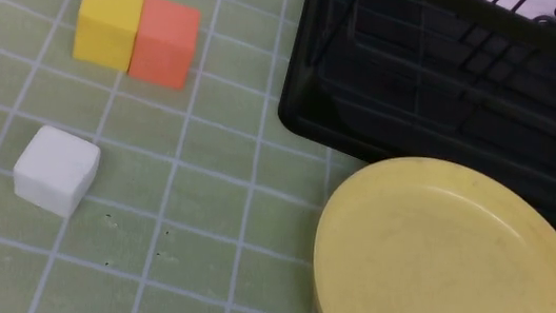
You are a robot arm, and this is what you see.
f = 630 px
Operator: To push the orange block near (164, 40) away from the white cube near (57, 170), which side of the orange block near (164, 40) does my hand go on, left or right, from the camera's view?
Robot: left
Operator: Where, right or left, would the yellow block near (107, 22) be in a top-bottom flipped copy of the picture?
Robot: left
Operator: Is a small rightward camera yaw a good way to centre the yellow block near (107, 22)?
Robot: no
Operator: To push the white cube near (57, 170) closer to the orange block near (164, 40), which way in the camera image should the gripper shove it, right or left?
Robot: right
